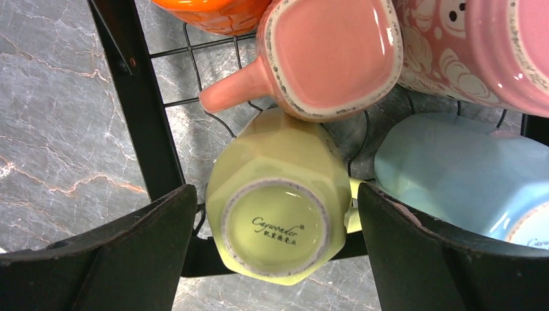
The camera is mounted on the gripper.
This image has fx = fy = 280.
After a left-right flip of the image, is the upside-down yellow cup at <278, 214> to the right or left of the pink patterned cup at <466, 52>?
Right
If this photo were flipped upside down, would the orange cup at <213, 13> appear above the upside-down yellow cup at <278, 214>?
No
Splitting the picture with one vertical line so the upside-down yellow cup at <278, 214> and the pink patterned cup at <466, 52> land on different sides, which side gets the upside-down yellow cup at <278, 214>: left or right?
Left
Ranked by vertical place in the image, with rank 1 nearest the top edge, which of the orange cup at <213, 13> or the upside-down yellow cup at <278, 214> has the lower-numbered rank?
The orange cup
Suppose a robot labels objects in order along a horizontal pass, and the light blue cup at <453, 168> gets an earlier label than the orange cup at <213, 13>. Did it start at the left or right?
Right
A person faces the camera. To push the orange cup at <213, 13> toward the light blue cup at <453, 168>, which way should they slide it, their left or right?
Left
